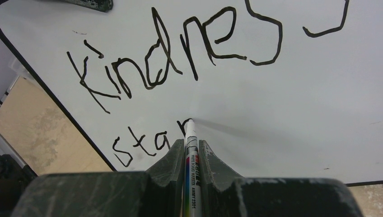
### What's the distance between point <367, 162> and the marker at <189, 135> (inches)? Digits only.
8

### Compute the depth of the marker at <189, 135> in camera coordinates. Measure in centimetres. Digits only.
15

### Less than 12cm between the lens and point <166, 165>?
Yes

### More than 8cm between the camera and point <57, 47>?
Yes

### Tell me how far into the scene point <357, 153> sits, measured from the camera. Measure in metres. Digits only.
0.21

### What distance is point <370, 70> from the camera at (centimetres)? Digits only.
16

